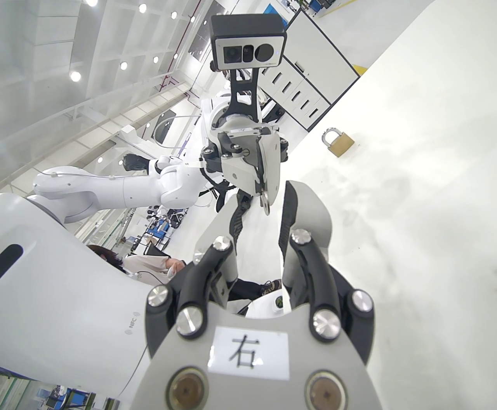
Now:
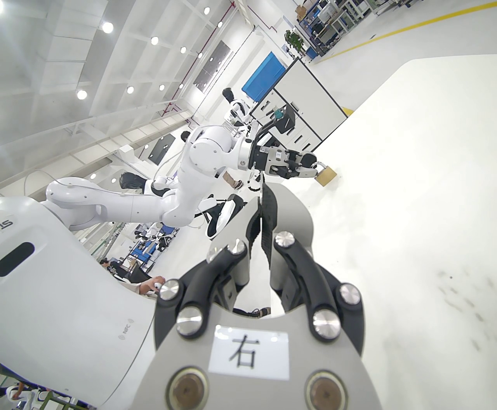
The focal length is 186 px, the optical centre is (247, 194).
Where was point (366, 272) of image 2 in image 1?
[396, 263]
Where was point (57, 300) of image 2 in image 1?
[55, 300]
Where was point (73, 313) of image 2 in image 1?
[74, 312]
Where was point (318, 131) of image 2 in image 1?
[326, 94]
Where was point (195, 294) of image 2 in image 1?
on the gripper
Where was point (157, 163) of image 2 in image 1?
[160, 141]
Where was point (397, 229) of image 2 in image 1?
[437, 210]
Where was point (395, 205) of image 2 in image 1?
[434, 179]
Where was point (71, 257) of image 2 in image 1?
[65, 253]
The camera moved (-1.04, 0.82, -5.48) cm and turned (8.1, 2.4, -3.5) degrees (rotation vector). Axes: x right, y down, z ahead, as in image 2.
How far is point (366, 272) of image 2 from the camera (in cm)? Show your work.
Same point in image 1: (396, 263)
Lens distortion: too large to triangulate
Depth ≈ 25.2 cm
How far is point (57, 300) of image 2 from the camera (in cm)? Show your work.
Same point in image 1: (55, 300)
Lens distortion: too large to triangulate
Depth ≈ 28.8 cm
